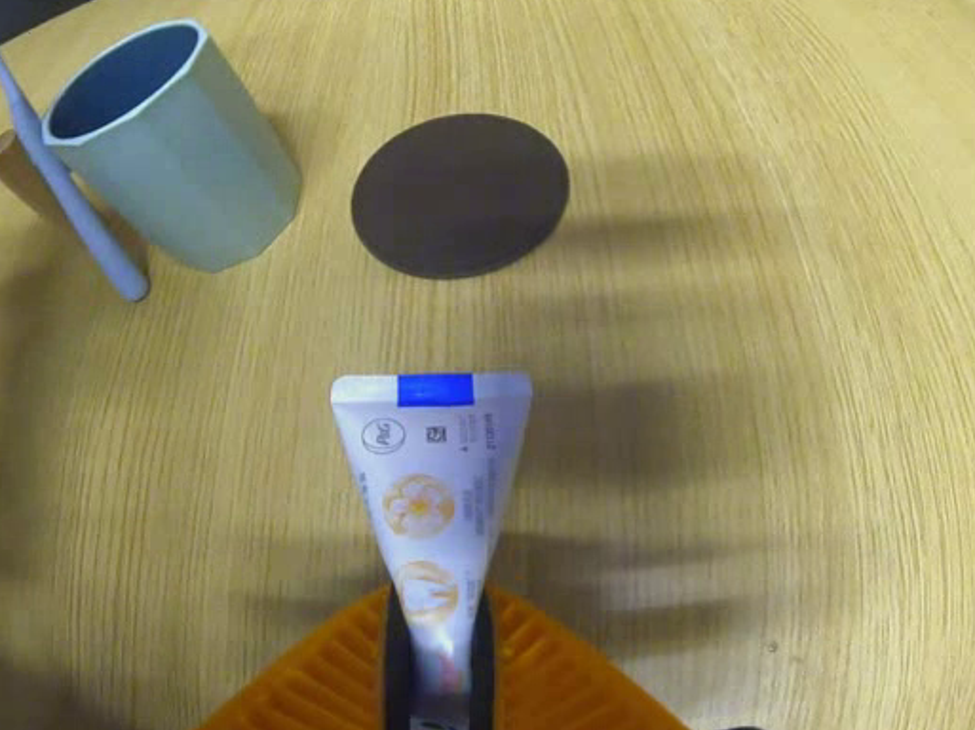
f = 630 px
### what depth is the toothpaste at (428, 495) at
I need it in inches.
4.6 inches

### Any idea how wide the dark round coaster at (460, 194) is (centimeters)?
9.0 centimeters

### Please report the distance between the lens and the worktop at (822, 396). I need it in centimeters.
17.4 centimeters

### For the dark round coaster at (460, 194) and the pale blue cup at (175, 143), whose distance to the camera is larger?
the dark round coaster

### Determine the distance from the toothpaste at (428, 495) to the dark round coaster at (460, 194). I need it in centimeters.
16.7 centimeters

